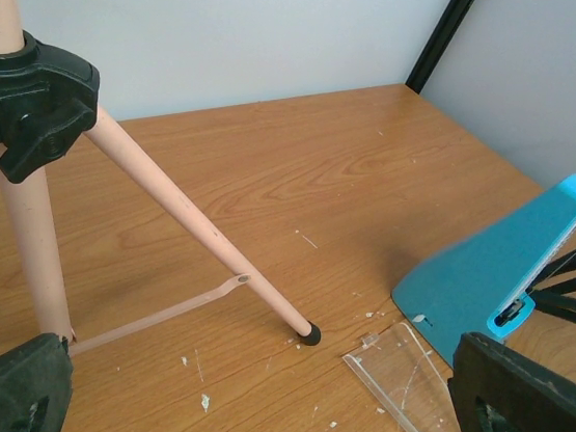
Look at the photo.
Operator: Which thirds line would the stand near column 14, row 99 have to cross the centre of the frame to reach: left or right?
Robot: right
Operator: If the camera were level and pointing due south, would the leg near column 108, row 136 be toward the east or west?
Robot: east
